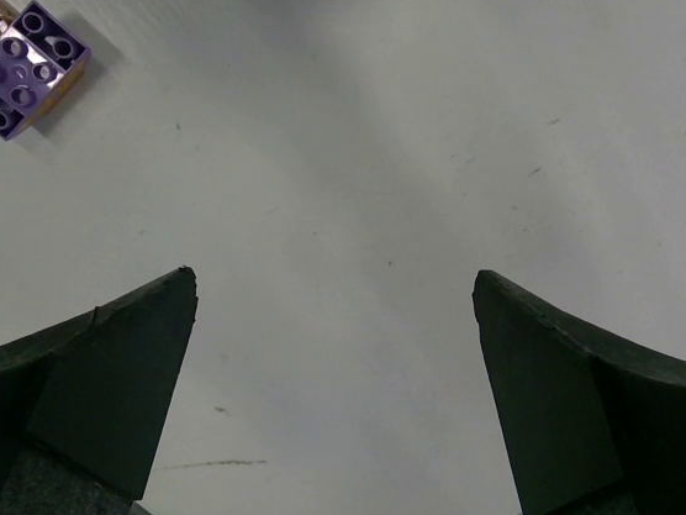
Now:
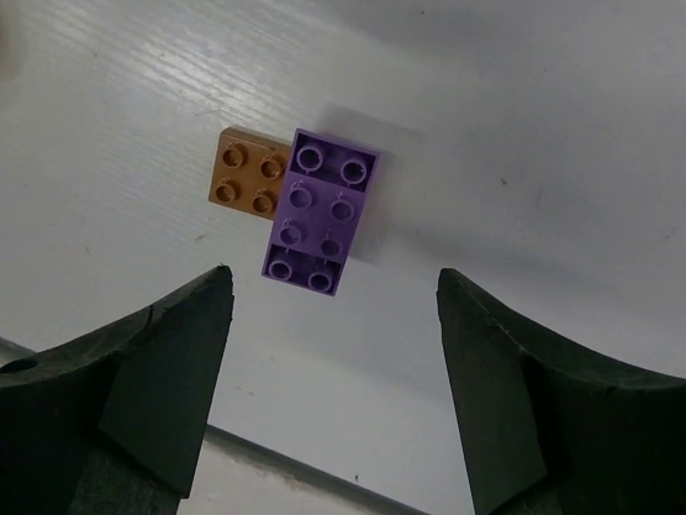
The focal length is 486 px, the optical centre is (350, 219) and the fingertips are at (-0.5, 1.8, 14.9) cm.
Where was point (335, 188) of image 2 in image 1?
[44, 55]
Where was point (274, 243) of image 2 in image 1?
out of view
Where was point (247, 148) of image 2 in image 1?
out of view
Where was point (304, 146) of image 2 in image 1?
[32, 12]
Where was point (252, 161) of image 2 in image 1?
out of view
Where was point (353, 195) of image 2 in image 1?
[57, 67]
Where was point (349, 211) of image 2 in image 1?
[49, 77]
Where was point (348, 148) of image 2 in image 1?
[67, 33]
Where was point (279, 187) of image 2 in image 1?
out of view
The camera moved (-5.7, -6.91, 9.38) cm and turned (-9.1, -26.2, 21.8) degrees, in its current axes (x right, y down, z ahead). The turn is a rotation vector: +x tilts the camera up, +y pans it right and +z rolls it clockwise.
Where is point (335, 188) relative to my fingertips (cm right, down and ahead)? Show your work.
Same point in image 1: (44, 55)
Lens distortion: small
With the camera's turn undone = (44, 55) rotated by (9.1, 26.2, -21.8) degrees = (243, 76)
Disparity in y = 76 − 188 = -112 px
Pixels from centre = 76 − 219 = -143 px
Depth = (focal length × move down − pixels from centre × move ahead) / disparity = (486 × (-6.91) − (-143) × 9.38) / (-112) = (-3358.26 − (-1341.34)) / (-112) = -2016.92 / (-112) = 18.0 cm
Right of the camera = (x − centre x) × depth / focal length = (335 − 350) × 18.0 / 486 = -0.6 cm
Down from the camera = (y − centre y) × depth / focal length = (188 − 219) × 18.0 / 486 = -1.1 cm
Offset = (right, down, depth) − fingertips = (-0.6, -1.1, 18.0) − (-0.5, 1.8, 14.9) = (-0.1, -2.9, 3.1) cm
If I closed now, would that point be between the fingertips? no
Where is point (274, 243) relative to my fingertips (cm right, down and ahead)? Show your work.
Same point in image 1: out of view, so can't triangulate
Depth by eye ≈ 19.0 cm
Right of the camera = (x − centre x) × depth / focal length = (274 − 350) × 19.0 / 486 = -3.0 cm
Down from the camera = (y − centre y) × depth / focal length = (243 − 219) × 19.0 / 486 = 0.9 cm
Offset = (right, down, depth) − fingertips = (-3.0, 0.9, 19.0) − (-0.5, 1.8, 14.9) = (-2.5, -0.9, 4.1) cm
If I closed now, would that point be between the fingertips? no
